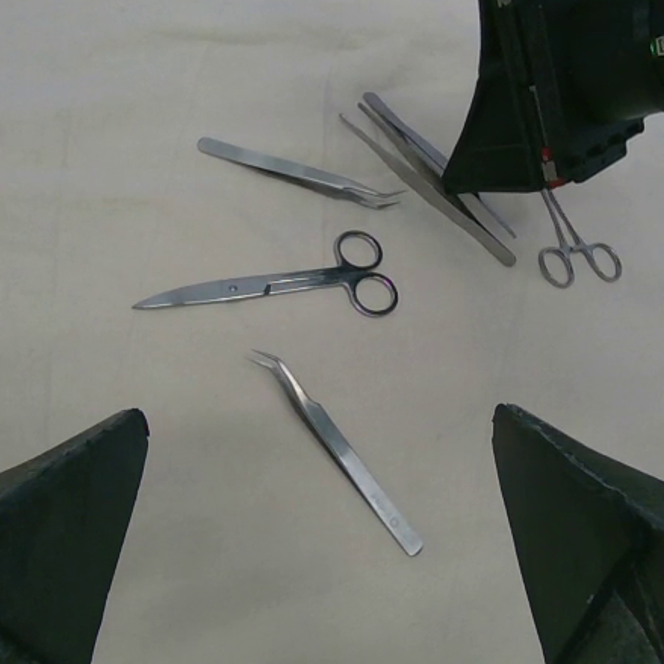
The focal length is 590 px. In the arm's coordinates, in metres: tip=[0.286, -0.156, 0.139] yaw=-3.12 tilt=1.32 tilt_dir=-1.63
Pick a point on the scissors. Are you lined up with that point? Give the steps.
Scissors: at (348, 274)
Where the gripper would land, going straight down: (244, 501)
Offset right in the picture ~ 0.047 m
Offset up in the picture ~ 0.121 m
Picture right, in the arm's axes = (cos(yaw), sin(yaw)) = (cos(-3.12), sin(-3.12)) = (-1.000, -0.022)
Picture up, in the arm's axes = (-sin(yaw), cos(yaw)) = (0.022, -1.000)
Move = offset right * picture right + offset up * picture up = 0.047 * (-1.000, -0.022) + 0.121 * (0.022, -1.000) = (-0.044, -0.122) m
New position = tip + move = (0.286, -0.156) + (-0.044, -0.122) = (0.242, -0.278) m
Length of the move = sqrt((-0.044)**2 + (-0.122)**2) = 0.130 m
Lined up (within 0.02 m)? 0.130 >= 0.02, so no
